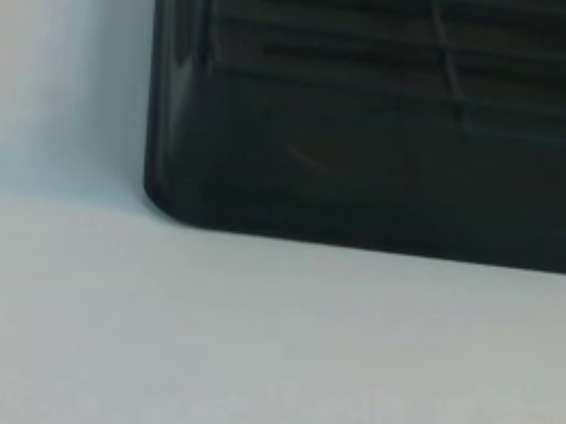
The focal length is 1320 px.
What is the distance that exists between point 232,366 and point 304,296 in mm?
36

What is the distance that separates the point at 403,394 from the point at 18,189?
12.5cm

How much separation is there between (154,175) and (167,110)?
1.9 cm

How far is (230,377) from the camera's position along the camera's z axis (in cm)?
32.2

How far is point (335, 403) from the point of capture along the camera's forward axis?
32.0 centimetres

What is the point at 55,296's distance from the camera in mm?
337

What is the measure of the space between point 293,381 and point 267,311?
1.05 inches

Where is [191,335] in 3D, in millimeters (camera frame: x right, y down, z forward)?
(-23, 31, 333)

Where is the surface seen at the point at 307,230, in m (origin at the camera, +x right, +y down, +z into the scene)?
(0.007, 0.005, 0.371)

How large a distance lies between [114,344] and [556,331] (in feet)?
0.383

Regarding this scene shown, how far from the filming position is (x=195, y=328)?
1.098ft

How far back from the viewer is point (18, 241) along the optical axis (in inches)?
13.87

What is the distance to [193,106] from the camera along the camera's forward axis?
0.352 m

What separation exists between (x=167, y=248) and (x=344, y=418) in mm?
76

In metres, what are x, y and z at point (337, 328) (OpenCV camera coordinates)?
(0.014, 0.030, 0.342)

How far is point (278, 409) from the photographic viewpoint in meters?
0.315

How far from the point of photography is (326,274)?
14.20 inches

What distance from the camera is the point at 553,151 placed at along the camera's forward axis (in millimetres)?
368
